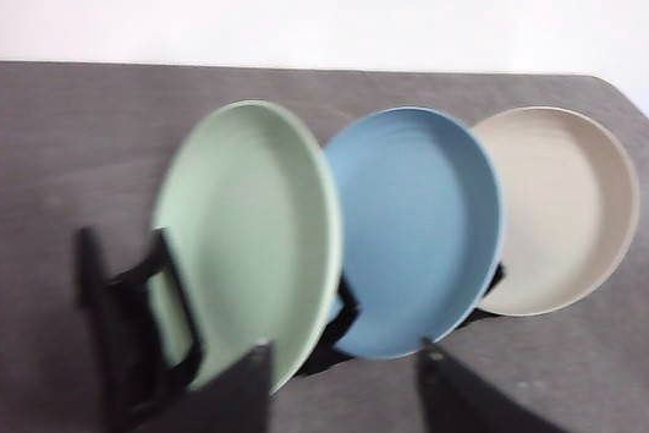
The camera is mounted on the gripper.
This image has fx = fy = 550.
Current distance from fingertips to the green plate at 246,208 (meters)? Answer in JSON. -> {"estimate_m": 0.29}
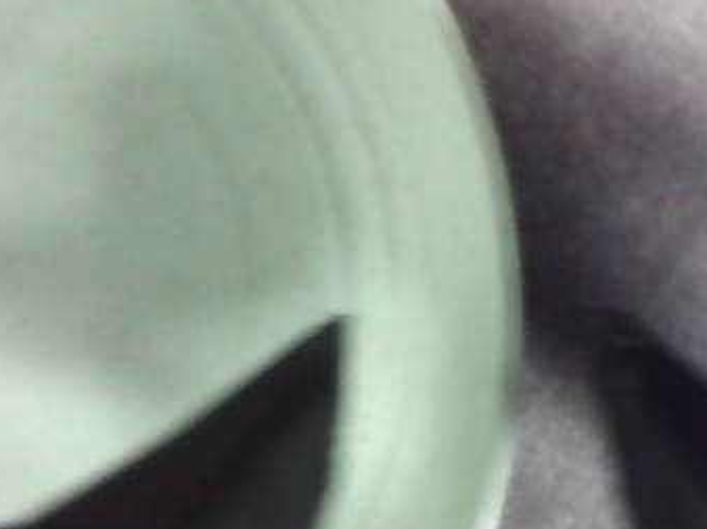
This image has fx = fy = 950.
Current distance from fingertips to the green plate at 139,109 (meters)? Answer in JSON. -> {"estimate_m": 0.07}
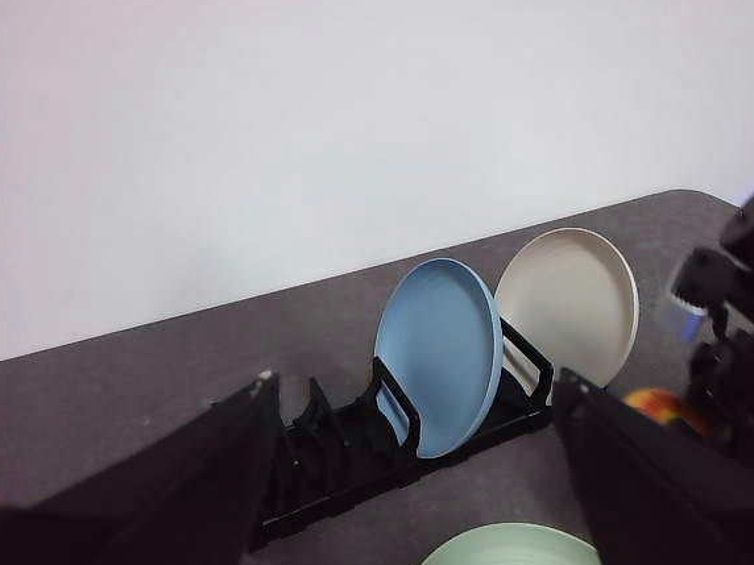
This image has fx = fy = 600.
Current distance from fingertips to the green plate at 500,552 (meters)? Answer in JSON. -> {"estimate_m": 0.44}
